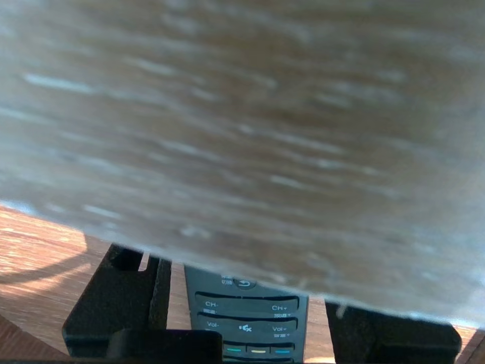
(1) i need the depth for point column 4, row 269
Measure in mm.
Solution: I'd say 146 millimeters.
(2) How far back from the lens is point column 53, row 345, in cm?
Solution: 16.3 centimeters.
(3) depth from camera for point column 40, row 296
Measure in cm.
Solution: Roughly 15.1 centimeters from the viewpoint.
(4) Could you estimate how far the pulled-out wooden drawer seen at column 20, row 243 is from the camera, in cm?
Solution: 14.1 centimeters.
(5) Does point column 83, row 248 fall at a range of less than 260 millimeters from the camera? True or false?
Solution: true
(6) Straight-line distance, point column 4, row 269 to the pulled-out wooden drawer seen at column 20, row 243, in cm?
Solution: Estimated: 1.9 centimeters.
